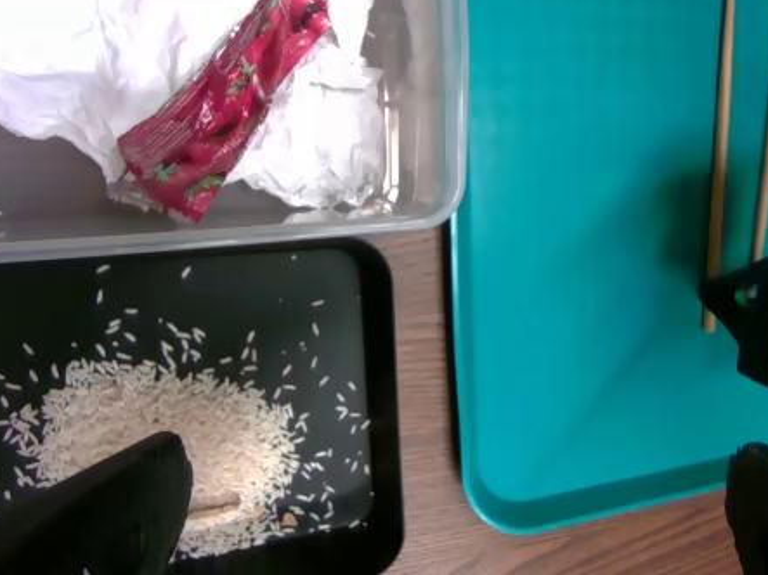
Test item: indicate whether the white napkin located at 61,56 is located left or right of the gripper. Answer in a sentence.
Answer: Relative to my fingers, the white napkin located at 61,56 is on my left.
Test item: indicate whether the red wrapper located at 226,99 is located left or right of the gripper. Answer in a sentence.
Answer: Relative to my fingers, the red wrapper located at 226,99 is on my left.
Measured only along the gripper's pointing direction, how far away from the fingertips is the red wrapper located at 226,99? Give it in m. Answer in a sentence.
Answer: Along the tool axis, the red wrapper located at 226,99 sits beyond the tool tip by 0.186m.
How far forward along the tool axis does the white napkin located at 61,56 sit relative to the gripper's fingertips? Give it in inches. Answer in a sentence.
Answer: Counting only the direction the gripper points, the white napkin located at 61,56 is ahead of the jaw tips by 7.8in.
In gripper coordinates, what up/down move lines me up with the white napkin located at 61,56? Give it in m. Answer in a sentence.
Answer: The up/down move of the end effector in its own frame that lines it up with the white napkin located at 61,56 is 0.046m up.
